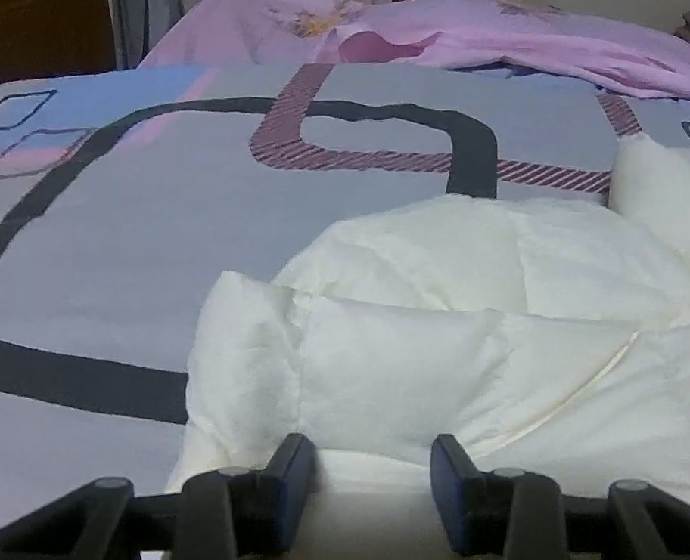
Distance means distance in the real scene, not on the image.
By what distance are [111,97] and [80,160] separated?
105 mm

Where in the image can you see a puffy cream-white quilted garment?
[573,350]

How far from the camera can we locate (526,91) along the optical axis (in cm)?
39.3

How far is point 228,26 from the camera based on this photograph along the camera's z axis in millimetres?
847

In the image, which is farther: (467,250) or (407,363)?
(467,250)

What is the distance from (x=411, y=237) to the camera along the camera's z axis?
0.179 metres

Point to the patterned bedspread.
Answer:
[156, 197]

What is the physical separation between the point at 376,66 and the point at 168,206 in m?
0.230

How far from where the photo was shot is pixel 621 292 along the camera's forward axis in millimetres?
168

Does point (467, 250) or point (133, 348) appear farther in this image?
point (133, 348)

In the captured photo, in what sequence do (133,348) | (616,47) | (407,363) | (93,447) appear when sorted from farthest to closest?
(616,47), (133,348), (93,447), (407,363)

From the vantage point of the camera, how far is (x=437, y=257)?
6.88 inches

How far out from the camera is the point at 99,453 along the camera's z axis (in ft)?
0.547

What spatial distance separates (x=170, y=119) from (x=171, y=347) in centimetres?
20.7

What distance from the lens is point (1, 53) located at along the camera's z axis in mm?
1675

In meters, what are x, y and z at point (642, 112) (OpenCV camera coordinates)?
(0.225, -0.133, 0.375)

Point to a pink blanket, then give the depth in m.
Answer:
(461, 32), 0.537 m

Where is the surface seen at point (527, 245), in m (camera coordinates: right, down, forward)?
(0.061, -0.012, 0.181)

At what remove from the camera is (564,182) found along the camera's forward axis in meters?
0.290

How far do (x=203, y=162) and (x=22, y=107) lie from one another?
0.738 feet
